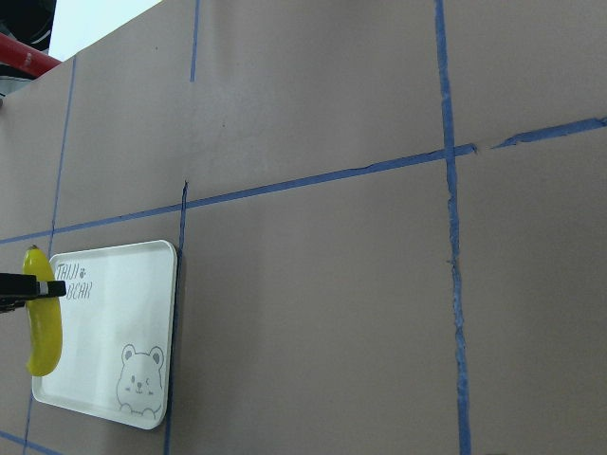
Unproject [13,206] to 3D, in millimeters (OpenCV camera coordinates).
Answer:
(-678, -46, 1020)

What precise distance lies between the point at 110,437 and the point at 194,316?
251mm

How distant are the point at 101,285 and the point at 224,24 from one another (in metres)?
0.477

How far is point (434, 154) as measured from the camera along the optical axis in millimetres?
445

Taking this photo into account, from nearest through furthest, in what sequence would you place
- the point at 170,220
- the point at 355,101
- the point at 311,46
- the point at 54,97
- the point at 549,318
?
the point at 549,318 < the point at 355,101 < the point at 311,46 < the point at 170,220 < the point at 54,97

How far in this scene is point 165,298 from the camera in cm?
64.5

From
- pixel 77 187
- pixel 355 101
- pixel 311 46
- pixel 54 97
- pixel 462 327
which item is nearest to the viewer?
pixel 462 327

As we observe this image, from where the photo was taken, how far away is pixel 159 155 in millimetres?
719

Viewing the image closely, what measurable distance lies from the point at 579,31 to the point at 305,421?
464mm

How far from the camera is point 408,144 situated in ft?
1.522

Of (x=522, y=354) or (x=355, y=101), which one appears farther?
(x=355, y=101)

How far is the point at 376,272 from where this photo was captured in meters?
0.460

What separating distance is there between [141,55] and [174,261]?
1.365 ft

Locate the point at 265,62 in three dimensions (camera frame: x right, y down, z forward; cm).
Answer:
(-5.5, -23.0, 61.3)

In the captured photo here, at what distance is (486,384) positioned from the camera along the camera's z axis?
38.2 cm

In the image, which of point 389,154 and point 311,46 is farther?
point 311,46

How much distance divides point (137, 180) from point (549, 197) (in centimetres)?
61.5

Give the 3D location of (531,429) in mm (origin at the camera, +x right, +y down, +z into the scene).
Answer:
(185, 166, 356)

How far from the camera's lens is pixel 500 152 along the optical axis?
409 mm

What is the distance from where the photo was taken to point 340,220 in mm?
497

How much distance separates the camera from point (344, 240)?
489 mm

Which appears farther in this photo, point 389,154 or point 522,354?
point 389,154

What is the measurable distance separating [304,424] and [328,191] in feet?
0.857
